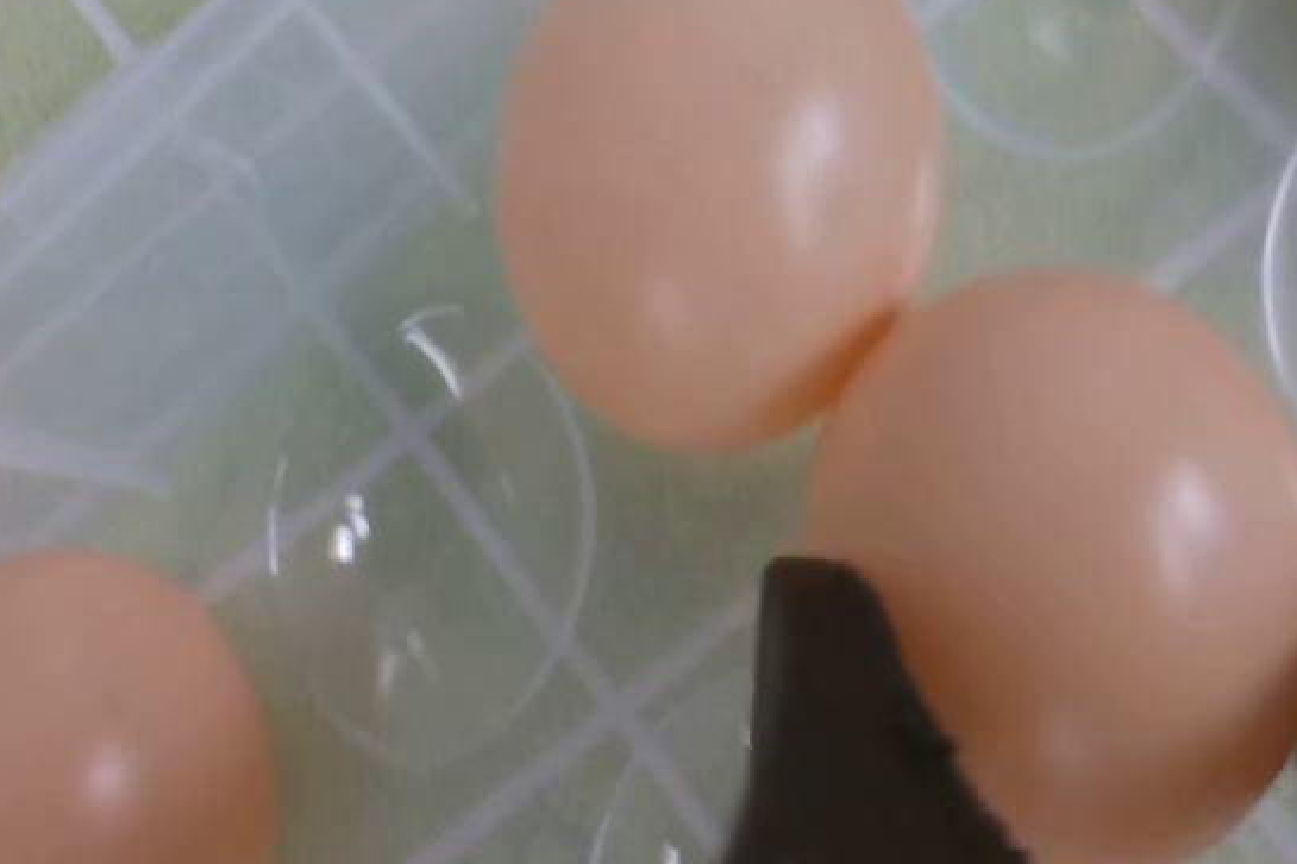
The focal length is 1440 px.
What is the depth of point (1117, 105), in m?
0.170
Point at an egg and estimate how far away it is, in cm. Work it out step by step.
Location: (1081, 543)
Edges: (925, 307), (1263, 791)
Apparent span = √((1263 - 925)² + (791 - 307)²) = 590 px
Physical span ≈ 4.7 cm
Distance from the camera = focal length × physical span / apparent span = 1440 × 4.7 / 590 = 11.5 cm
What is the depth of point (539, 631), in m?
0.177
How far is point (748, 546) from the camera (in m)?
0.175
